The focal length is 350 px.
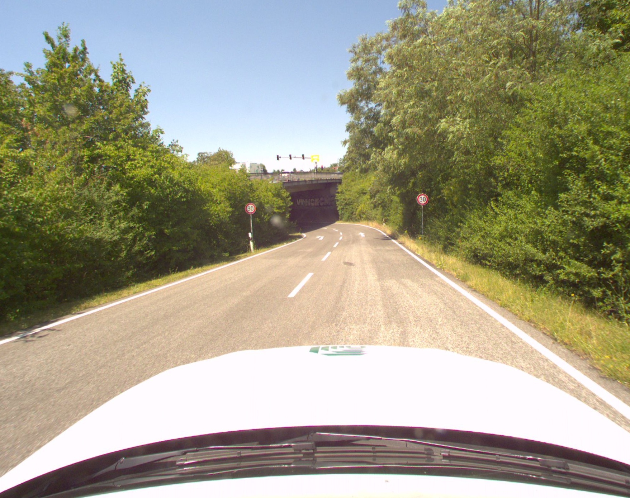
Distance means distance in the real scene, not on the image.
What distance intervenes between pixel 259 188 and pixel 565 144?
20.8 meters

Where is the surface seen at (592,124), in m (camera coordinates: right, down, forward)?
(3.96, -1.74, 4.59)

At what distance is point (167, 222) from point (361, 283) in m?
8.04

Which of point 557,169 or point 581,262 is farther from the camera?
point 557,169

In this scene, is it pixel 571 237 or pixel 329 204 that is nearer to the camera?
pixel 571 237

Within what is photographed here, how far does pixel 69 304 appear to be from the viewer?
26.1 feet

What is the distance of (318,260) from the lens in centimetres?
1277

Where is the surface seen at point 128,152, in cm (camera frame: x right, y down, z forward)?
(-582, -302, 1096)

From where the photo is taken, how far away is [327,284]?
315 inches

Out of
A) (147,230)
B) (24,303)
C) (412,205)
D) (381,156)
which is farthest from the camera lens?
(412,205)

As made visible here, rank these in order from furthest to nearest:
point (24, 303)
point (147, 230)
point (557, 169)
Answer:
point (147, 230) → point (24, 303) → point (557, 169)

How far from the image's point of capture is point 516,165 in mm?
7917

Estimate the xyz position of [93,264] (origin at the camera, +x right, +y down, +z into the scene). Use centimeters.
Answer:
(-584, 37, 961)

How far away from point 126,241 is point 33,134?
426cm

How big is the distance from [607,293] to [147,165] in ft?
40.6

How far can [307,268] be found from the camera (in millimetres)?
10913

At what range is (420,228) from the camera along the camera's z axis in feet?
64.9

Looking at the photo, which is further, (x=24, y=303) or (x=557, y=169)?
(x=24, y=303)

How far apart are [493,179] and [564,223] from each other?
3.41 meters

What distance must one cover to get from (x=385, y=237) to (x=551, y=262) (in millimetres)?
16880

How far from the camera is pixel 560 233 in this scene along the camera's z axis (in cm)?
560

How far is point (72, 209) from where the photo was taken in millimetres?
8213

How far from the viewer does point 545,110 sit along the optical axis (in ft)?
16.8
